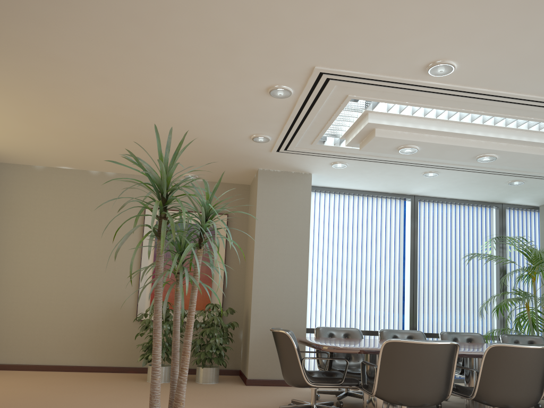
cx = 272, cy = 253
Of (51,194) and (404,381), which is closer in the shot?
(404,381)

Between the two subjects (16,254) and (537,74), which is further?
(16,254)

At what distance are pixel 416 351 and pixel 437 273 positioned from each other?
453 centimetres

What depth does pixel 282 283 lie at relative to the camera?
660 centimetres

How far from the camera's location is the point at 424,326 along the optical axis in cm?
769

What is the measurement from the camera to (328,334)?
583 cm

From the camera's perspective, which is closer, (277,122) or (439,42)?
(439,42)

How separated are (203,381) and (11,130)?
3.97 meters

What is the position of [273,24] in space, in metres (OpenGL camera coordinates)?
(0.01, 1.62, -3.31)

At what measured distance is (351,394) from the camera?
17.9 feet

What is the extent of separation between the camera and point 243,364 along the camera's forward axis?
696 centimetres

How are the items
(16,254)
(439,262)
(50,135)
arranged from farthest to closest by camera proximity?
1. (439,262)
2. (16,254)
3. (50,135)

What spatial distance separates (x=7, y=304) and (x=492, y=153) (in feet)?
22.1

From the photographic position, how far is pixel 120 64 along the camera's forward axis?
3.97 m

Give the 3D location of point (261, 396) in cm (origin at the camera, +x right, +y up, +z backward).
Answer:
(-13, -172, -565)

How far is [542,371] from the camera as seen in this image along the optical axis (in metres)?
3.88

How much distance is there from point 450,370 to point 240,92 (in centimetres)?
307

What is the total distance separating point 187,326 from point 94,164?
16.5 ft

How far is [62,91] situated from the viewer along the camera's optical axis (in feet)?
14.8

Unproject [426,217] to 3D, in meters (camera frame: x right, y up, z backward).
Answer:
(2.61, 0.61, -7.92)

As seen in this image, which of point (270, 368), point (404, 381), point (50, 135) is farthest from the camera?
point (270, 368)

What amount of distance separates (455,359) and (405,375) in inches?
18.3

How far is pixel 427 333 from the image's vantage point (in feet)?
25.0
